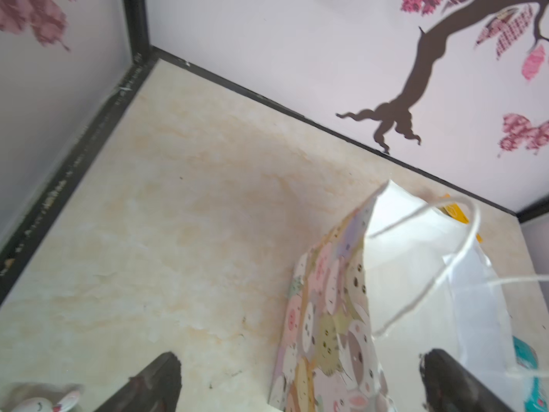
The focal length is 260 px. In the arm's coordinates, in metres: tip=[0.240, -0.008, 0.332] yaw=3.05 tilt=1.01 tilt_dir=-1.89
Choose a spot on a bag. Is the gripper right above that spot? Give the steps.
Bag: at (333, 378)
Where the gripper would land: (217, 373)
Offset right in the image: about 0.081 m
Offset up in the image: about -0.005 m
Image right, in the arm's axes = (cos(yaw), sin(yaw)) = (cos(3.05), sin(3.05)) = (-0.996, 0.091)
Image up, in the arm's axes = (-sin(yaw), cos(yaw)) = (-0.091, -0.996)
Move = offset right * image right + offset up * image up = 0.081 * (-0.996, 0.091) + (-0.005) * (-0.091, -0.996) = (-0.080, 0.012) m
New position = tip + move = (0.240, -0.008) + (-0.080, 0.012) = (0.160, 0.004) m
Distance to move = sqrt((-0.080)^2 + 0.012^2) = 0.081 m
Lined up (within 0.02 m)? 0.081 >= 0.02, so no
